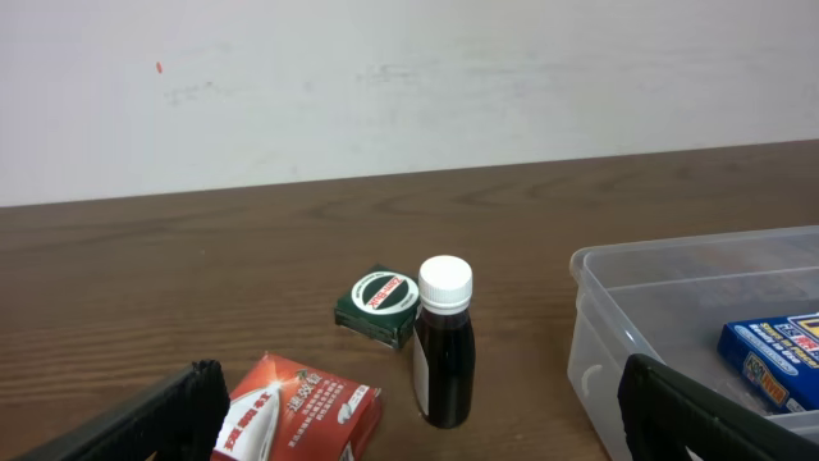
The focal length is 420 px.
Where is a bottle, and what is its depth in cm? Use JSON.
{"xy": [444, 339], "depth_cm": 23.5}
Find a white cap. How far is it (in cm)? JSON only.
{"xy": [444, 277], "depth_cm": 22.5}
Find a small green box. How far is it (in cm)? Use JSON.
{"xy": [376, 307], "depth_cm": 33.5}
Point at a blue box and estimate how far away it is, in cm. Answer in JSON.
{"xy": [769, 346], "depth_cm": 27.0}
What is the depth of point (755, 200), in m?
0.53
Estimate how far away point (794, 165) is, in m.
0.61
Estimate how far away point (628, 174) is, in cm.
60.3
